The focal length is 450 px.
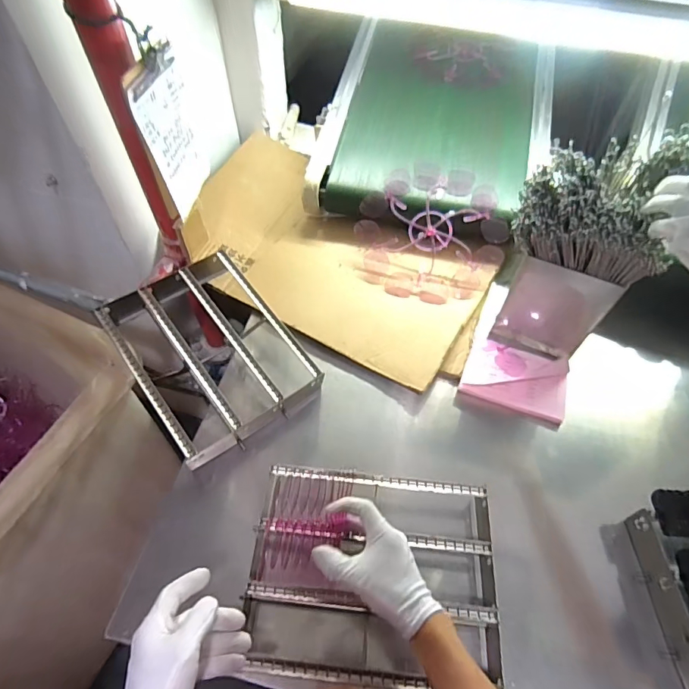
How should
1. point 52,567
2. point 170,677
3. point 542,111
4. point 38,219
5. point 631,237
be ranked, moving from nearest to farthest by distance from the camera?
1. point 170,677
2. point 631,237
3. point 52,567
4. point 38,219
5. point 542,111

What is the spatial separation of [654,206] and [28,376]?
1.47 meters

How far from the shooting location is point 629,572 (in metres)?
0.63

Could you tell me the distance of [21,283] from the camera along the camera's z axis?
32.02 inches

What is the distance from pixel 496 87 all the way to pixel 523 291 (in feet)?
1.77

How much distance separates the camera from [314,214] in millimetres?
975

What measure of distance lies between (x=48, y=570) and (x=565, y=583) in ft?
3.18

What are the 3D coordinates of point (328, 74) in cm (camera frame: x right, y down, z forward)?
(-4.0, -68.5, 115.4)

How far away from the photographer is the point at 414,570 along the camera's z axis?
1.549ft

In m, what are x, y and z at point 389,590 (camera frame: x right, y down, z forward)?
(0.045, 0.249, 0.447)

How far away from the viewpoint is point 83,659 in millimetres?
931

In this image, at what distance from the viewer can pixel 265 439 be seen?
0.74 meters

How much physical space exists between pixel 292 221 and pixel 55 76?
47.6 centimetres

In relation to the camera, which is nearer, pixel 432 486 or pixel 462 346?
pixel 432 486

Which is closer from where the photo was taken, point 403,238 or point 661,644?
point 661,644

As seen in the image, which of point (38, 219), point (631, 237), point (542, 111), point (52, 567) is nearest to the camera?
point (631, 237)

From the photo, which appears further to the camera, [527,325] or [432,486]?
[527,325]

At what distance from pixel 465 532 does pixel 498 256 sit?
53.0 centimetres

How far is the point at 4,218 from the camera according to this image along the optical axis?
92.3 centimetres

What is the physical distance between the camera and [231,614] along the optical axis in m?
0.45

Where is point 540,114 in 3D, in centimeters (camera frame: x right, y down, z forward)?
(42.8, -50.1, 99.4)

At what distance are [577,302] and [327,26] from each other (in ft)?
2.86

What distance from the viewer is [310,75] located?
3.710 feet
